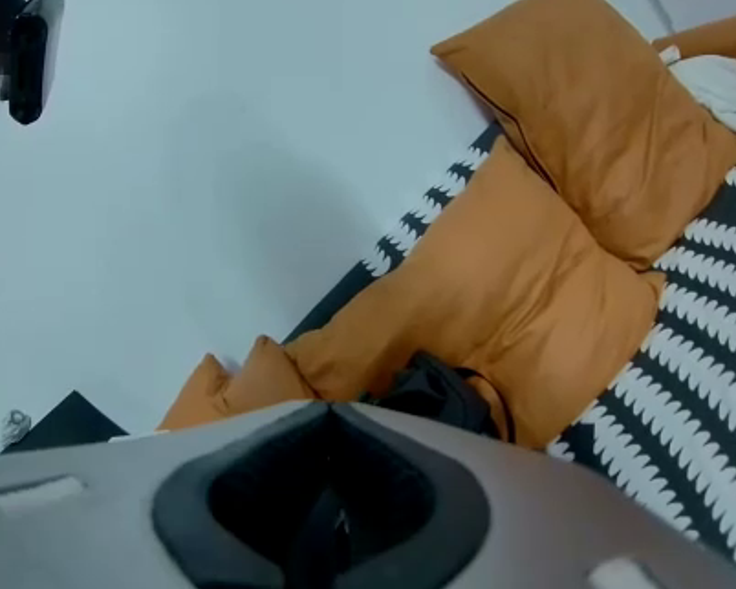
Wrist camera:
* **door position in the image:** Not in frame.
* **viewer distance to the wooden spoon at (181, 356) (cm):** No wooden spoon in view.
